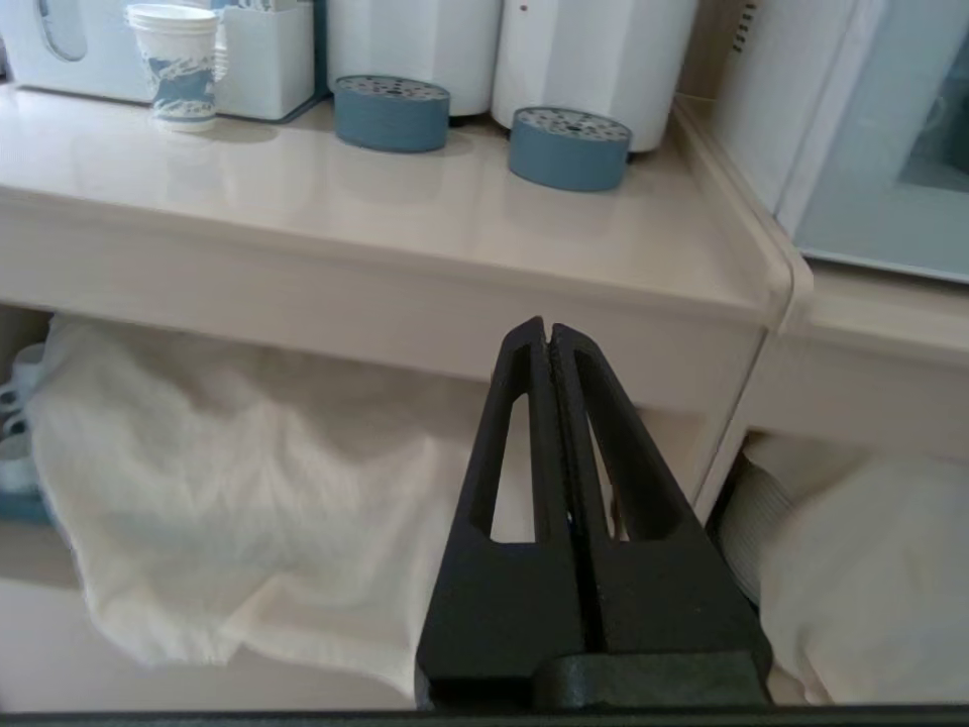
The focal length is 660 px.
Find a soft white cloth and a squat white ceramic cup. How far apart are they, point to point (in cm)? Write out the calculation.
Soft white cloth: pixel (250, 465), depth ≈ 73.8 cm
Squat white ceramic cup: pixel (12, 473), depth ≈ 79.3 cm
Gap in the image plane ≈ 31.3 cm
Depth gap = 79.3 − 73.8 = 5.5 cm
Distance = √(gap in the image plane² + depth gap²) = √(31.3² + 5.5²) = 31.8 cm
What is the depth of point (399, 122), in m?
0.64
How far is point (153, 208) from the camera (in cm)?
46.8
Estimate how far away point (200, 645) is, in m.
0.75
